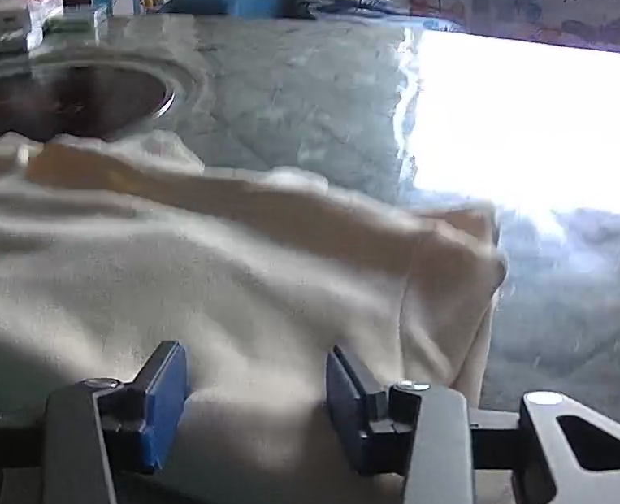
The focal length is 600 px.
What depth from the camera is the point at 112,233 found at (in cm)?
22.6

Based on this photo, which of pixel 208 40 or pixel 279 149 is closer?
pixel 279 149

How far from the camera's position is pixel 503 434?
9.1 centimetres

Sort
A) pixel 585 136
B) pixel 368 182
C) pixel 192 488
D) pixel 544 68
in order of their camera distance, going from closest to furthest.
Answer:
pixel 192 488
pixel 368 182
pixel 585 136
pixel 544 68

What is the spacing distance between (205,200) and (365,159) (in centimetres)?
12.5

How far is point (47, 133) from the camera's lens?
390 millimetres

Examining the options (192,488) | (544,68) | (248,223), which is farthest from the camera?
(544,68)

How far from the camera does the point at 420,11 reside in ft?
6.009

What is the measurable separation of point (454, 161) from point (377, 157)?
4.6 centimetres

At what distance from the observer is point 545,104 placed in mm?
449

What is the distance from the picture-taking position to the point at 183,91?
0.449m

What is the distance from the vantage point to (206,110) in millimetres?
416

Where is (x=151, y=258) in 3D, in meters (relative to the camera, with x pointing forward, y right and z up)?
(0.215, -0.057, -0.003)

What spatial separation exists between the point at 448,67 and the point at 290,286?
38.9 cm

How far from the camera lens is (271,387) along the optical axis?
16.8cm

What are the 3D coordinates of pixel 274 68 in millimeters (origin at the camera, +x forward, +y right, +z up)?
(500, -29, 157)

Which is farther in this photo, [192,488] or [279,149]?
[279,149]

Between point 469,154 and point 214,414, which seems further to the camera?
point 469,154

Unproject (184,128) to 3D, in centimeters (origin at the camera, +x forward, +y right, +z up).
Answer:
(38.3, -8.2, 8.0)

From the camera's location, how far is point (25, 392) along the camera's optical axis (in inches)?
6.44

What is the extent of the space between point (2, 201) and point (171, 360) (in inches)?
6.97

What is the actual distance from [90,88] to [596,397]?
44.2 cm

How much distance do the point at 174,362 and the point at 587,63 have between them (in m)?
0.590
